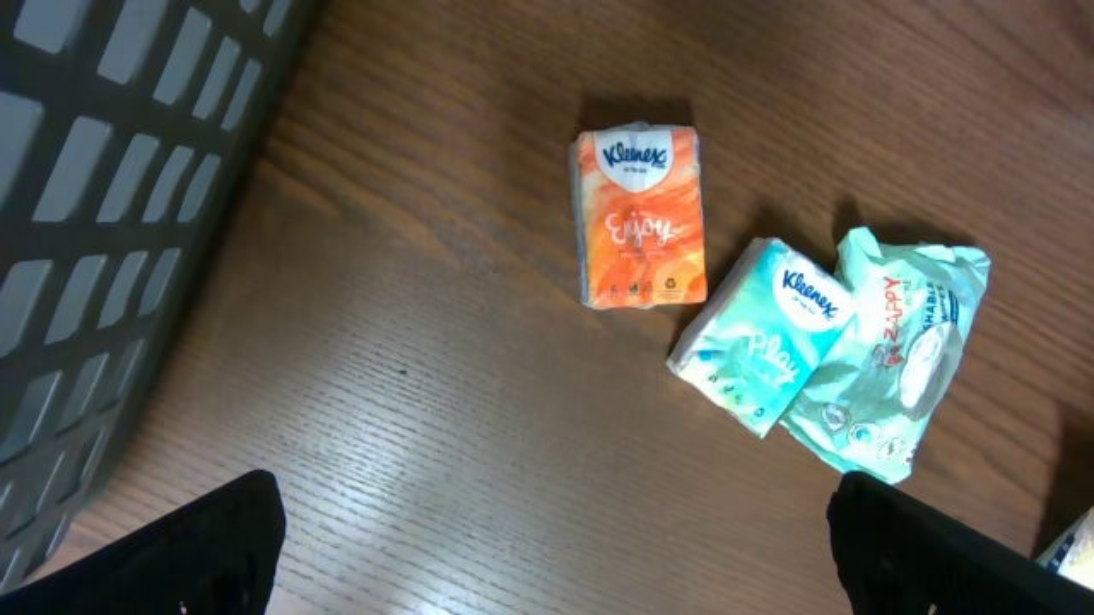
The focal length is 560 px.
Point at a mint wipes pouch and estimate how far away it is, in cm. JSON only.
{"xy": [857, 417], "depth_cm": 24.7}
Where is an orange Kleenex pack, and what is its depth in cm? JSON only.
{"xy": [636, 159], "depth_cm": 22.9}
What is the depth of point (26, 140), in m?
0.112
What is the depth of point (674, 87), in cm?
25.5
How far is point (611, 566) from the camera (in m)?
0.276
